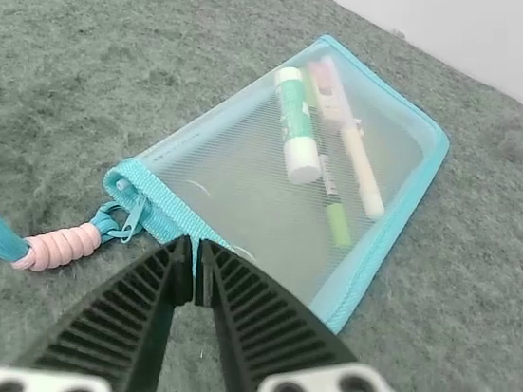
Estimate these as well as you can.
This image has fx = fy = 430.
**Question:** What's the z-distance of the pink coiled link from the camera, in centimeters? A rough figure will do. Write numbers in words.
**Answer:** Twenty centimetres

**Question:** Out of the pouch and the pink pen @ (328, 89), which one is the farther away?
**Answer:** The pink pen

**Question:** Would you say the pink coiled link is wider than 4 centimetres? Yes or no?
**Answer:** No

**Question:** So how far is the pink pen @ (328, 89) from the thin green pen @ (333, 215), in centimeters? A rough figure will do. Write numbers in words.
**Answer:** Twelve centimetres

